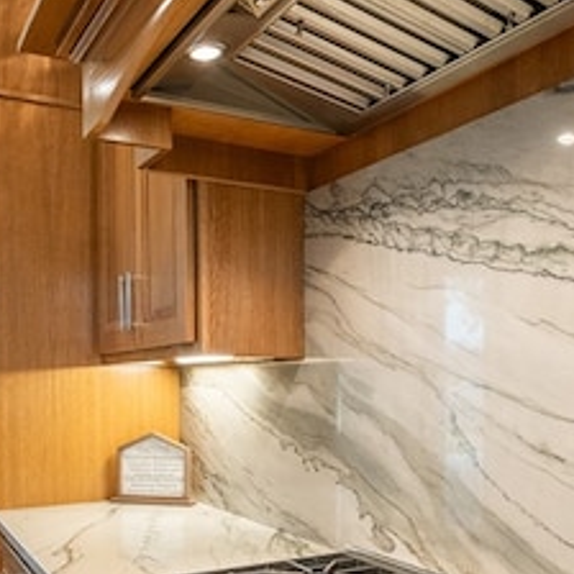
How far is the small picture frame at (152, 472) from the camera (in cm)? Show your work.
Edges: (115, 467), (190, 467)
Physical size ≈ 23.1 cm
Apparent size = 190 - 115 = 75 px
Focal length ≈ 750 px
Distance = focal length · physical size / apparent size = 750 · 23.1 / 75 = 231.0 cm
